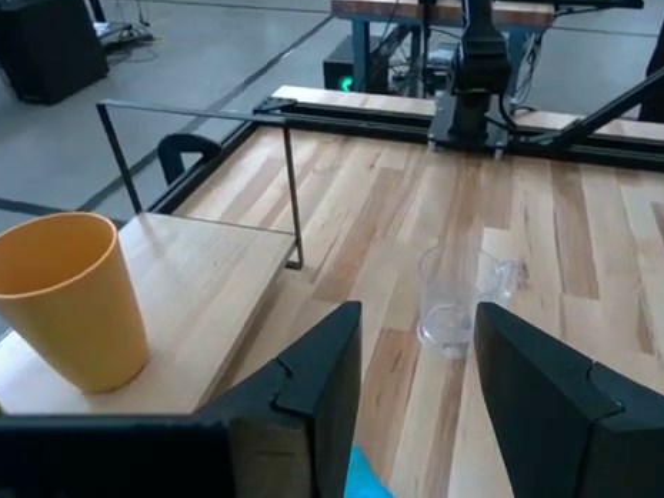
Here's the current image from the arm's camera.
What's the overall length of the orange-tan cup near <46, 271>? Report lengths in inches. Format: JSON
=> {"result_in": 5.3}
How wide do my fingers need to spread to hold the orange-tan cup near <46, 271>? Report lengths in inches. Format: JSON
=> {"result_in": 3.2}
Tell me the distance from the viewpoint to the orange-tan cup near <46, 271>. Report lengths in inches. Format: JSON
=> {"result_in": 13.0}
